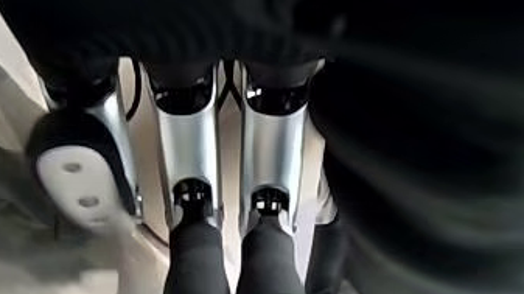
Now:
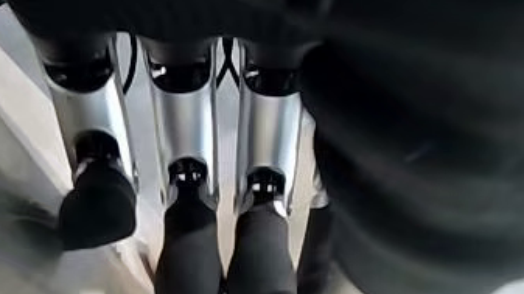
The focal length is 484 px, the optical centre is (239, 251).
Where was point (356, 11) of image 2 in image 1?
on the gripper
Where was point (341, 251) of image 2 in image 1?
on the gripper
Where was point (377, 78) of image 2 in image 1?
on the gripper
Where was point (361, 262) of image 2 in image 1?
on the gripper
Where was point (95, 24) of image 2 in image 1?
on the gripper
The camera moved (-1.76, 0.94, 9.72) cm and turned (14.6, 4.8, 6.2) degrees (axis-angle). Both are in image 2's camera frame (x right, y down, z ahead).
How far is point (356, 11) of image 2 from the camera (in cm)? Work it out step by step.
Same point in image 1: it moves with the camera, so can't triangulate
Estimated depth ≈ 5.8 cm
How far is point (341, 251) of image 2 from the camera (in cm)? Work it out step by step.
Same point in image 1: it moves with the camera, so can't triangulate
Estimated depth ≈ 10.6 cm
